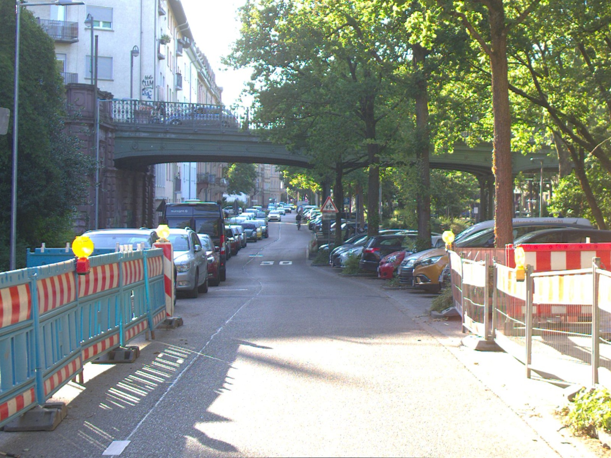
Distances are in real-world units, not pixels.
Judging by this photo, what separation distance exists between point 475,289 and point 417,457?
31.2 ft

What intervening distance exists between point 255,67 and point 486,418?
3450cm

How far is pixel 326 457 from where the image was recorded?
8.22 meters

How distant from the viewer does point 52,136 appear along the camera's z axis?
120 feet

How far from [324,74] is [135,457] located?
35.6 meters

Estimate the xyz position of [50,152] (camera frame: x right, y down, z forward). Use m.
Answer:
(-7.07, -2.10, 36.40)

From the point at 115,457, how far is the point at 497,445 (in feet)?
8.34

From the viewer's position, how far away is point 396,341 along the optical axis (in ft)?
53.2

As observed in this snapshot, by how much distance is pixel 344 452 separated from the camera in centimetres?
840

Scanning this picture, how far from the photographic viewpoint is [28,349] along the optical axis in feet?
29.7

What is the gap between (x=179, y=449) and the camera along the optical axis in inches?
329

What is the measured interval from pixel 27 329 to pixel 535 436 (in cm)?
359

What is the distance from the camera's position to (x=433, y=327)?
18.7m

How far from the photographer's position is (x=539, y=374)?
12485 mm

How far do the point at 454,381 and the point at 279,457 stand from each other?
14.6 ft

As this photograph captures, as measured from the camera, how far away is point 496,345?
15.0 meters

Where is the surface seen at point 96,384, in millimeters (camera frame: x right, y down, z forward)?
(-1833, 1358, 11525)

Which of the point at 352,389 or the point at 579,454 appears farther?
the point at 352,389

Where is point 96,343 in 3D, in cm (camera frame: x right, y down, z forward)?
(-193, 105, 1212)

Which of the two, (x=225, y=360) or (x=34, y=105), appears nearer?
(x=225, y=360)

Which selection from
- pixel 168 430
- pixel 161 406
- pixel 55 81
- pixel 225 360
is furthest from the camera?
pixel 55 81

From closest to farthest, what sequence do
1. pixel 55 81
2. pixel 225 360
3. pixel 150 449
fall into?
pixel 150 449 → pixel 225 360 → pixel 55 81

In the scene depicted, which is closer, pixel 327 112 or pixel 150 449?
pixel 150 449
